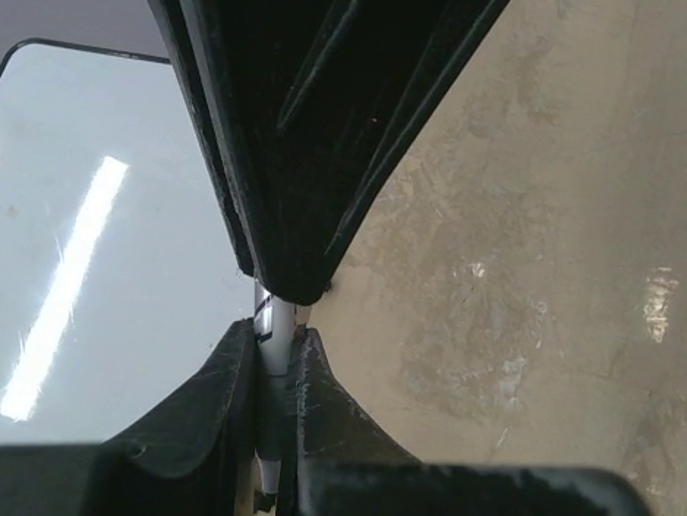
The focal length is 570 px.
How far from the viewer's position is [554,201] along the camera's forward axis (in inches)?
13.42

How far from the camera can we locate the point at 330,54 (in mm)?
105

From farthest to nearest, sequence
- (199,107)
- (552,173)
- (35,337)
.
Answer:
(35,337)
(552,173)
(199,107)

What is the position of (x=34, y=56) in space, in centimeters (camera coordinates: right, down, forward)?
(-26.7, -17.4, 47.1)

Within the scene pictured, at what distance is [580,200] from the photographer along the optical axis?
332 millimetres

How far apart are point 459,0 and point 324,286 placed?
6.2 centimetres

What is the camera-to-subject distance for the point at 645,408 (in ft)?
0.90

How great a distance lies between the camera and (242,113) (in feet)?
0.34

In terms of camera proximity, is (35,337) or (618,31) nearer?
(618,31)

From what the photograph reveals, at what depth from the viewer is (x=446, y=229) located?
377mm

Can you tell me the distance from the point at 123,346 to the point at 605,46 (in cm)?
37.3

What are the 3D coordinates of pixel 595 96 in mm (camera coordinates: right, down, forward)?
(152, -98, 352)

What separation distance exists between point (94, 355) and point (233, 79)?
1.125ft

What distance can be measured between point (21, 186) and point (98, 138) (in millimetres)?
72

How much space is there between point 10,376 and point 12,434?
40 millimetres

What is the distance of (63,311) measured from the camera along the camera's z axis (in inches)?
15.79

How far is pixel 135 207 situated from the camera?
42.4cm

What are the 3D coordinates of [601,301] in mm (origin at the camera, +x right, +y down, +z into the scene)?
(134, 22, 305)

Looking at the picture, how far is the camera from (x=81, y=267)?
411mm

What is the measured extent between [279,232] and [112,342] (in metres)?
0.33

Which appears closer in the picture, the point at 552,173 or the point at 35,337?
the point at 552,173

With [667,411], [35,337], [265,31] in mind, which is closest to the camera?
[265,31]

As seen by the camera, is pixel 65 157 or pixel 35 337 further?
pixel 65 157
